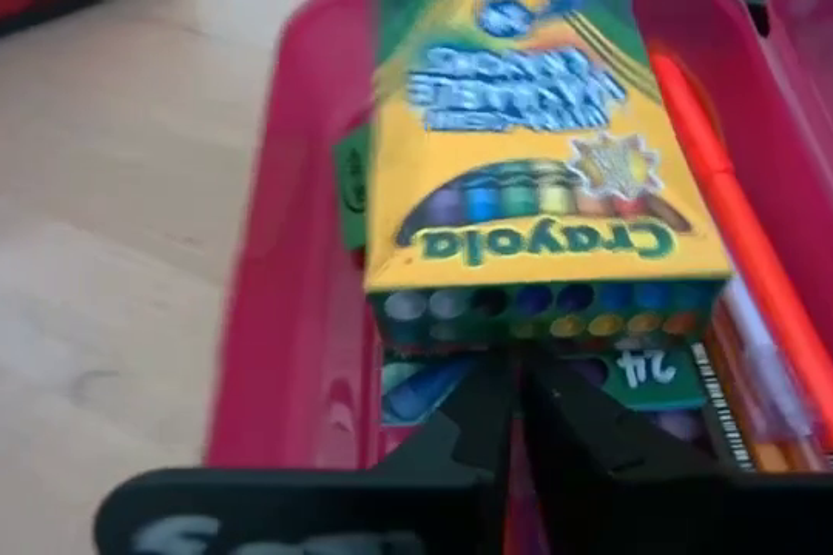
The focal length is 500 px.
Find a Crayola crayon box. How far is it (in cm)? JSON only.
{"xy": [542, 233], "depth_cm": 10.0}
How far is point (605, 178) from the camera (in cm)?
10.8
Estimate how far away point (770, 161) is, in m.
0.132
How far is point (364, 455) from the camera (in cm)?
12.8
